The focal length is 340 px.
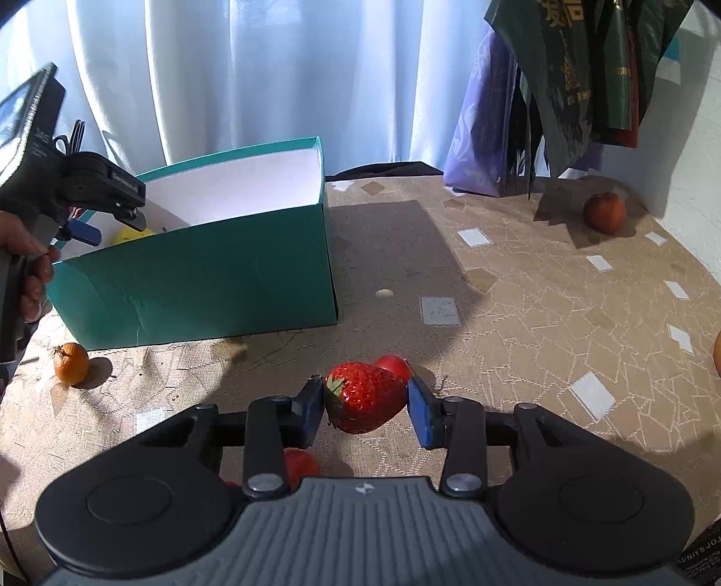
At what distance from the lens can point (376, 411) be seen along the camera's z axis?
11.8 cm

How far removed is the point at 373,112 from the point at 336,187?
19.7cm

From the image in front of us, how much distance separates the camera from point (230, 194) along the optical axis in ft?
1.297

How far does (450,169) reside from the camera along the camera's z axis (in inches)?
17.81

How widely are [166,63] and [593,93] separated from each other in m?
0.646

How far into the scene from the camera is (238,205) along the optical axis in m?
0.408

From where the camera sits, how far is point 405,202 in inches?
18.16

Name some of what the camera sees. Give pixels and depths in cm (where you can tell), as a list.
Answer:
- strawberry (363, 397): 11.8 cm
- small red fruit (394, 365)
- patterned counter (541, 293): 30.8 cm
- little orange fruit (72, 363)
- reddish round fruit (605, 212): 37.8 cm

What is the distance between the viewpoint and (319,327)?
0.287 m

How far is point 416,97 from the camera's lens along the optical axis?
545 millimetres

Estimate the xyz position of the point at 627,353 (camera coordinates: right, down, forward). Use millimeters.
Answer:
(245, 45, 242)

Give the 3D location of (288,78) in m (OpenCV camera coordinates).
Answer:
(-0.135, -0.400, 0.486)

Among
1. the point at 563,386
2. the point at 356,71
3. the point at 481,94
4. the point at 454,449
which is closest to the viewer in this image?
the point at 454,449

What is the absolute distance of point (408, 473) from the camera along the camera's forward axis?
0.189 meters

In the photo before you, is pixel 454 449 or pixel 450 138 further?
pixel 450 138

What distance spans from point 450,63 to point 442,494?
0.653 meters

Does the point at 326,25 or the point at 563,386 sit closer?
the point at 563,386

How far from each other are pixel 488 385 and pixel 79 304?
14.17 inches
